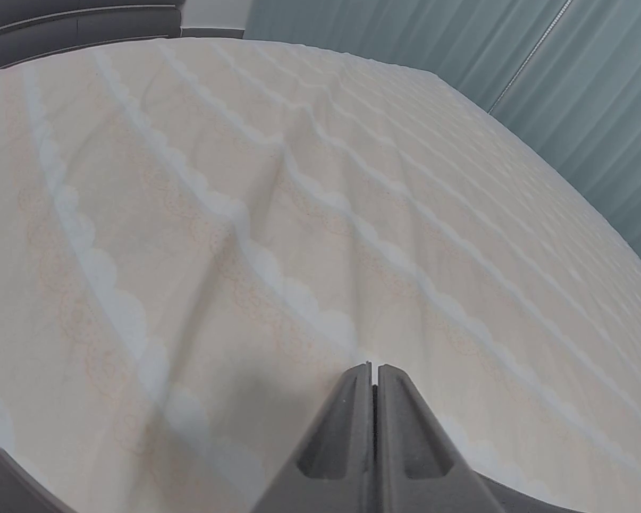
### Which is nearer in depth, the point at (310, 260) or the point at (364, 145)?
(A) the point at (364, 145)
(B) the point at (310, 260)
(B)

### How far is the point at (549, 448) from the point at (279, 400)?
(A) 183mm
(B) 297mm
(A)

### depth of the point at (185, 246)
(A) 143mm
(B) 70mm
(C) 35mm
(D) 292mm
(A)

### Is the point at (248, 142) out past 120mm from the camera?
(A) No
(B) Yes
(B)

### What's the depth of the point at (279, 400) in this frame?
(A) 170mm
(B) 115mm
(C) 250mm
(B)

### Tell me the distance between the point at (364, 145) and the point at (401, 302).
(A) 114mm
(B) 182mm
(B)

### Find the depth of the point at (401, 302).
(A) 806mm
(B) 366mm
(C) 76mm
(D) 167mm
(D)

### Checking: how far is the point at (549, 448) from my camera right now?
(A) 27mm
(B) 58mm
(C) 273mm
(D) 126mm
(D)

